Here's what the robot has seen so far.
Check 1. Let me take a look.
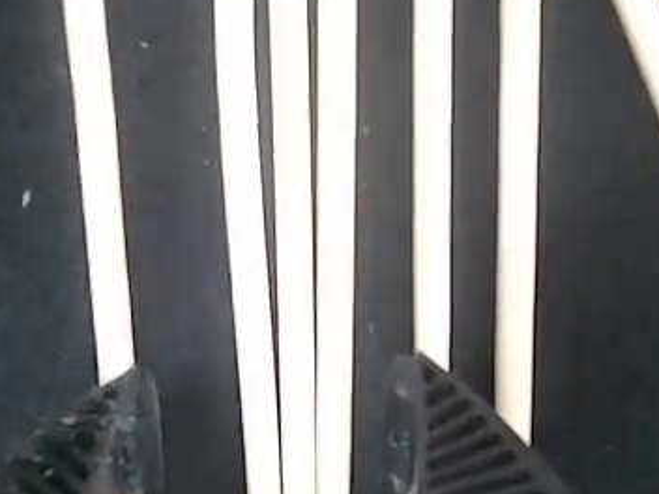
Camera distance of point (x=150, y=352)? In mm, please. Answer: 134 millimetres.
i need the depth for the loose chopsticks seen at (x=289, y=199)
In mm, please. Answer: 134 millimetres.
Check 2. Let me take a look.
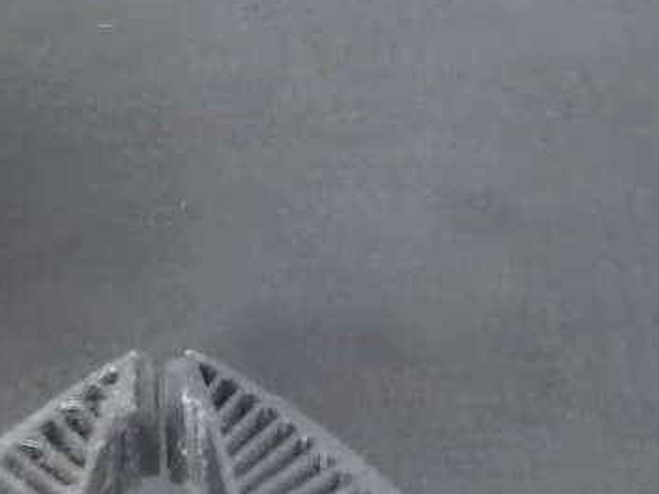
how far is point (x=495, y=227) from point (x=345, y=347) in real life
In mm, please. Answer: 41 millimetres.
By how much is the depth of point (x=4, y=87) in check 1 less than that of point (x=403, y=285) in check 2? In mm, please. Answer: 55 millimetres.
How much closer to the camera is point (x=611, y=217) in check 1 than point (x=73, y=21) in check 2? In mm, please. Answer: 27 millimetres.
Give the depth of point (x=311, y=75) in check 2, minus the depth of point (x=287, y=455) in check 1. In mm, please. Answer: 39 millimetres.
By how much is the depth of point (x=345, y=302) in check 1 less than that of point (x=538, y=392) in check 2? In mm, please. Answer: 30 millimetres.
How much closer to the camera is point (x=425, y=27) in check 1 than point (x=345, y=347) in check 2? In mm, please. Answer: 33 millimetres.
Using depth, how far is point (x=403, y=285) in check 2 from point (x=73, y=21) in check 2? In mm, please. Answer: 89 millimetres.
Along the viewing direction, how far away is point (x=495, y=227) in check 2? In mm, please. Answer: 180 millimetres.
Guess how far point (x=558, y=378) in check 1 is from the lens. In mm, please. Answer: 156 millimetres.
